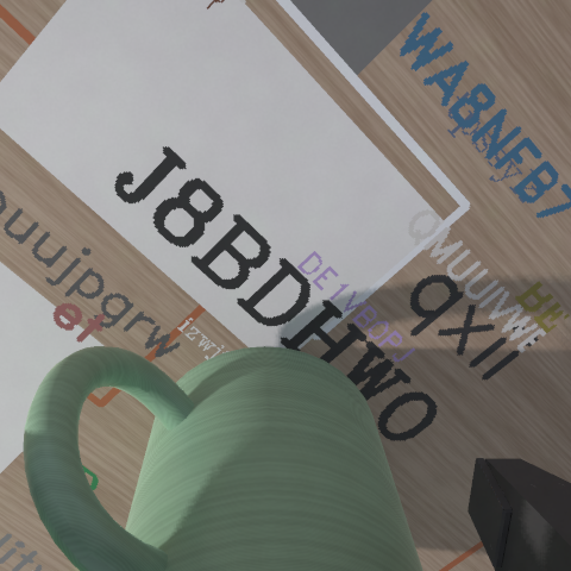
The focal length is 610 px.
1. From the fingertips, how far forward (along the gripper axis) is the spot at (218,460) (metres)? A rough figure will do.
About 0.02 metres.
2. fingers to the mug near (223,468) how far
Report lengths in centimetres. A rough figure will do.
About 2 centimetres straight-line.
